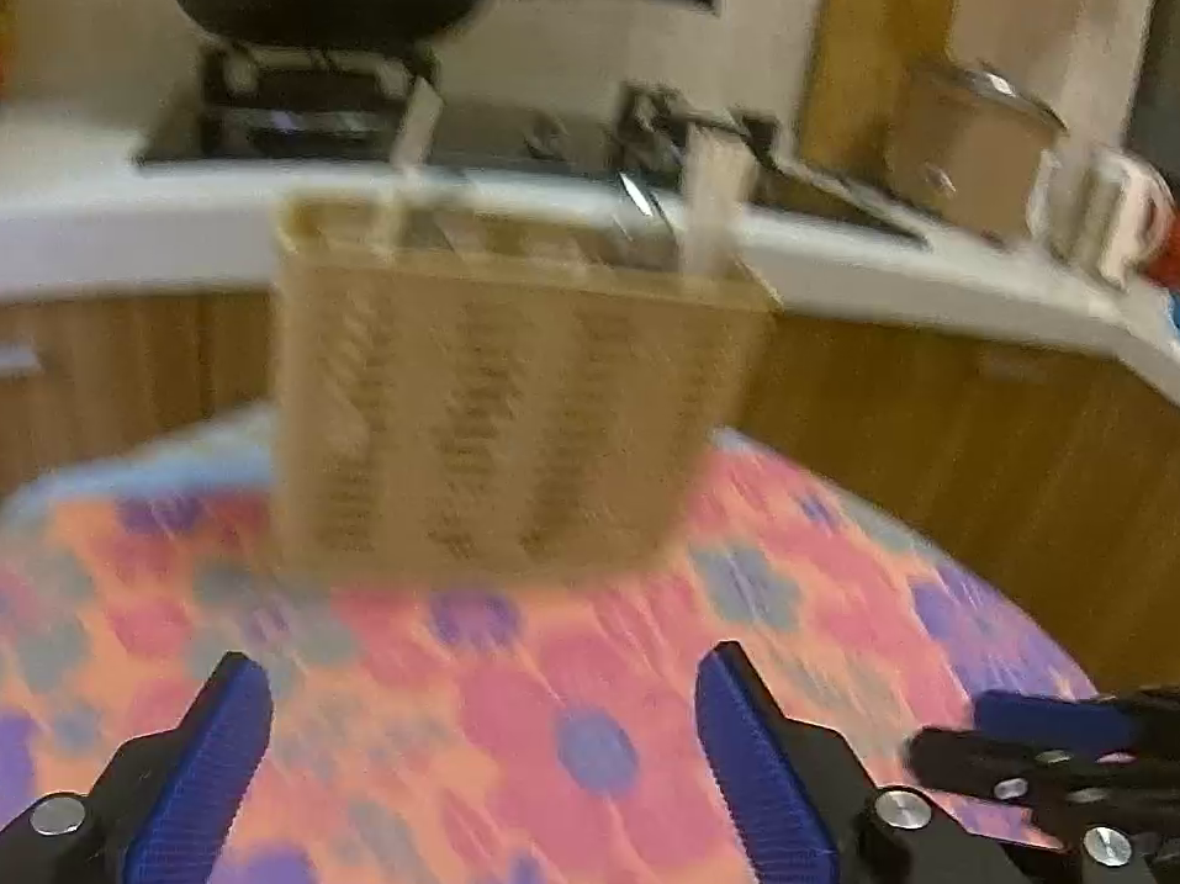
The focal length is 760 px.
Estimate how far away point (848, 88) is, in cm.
105.4
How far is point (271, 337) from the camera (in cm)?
45.4
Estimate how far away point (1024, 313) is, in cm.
65.1
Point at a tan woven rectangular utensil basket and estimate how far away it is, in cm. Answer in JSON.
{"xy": [504, 402], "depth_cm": 27.6}
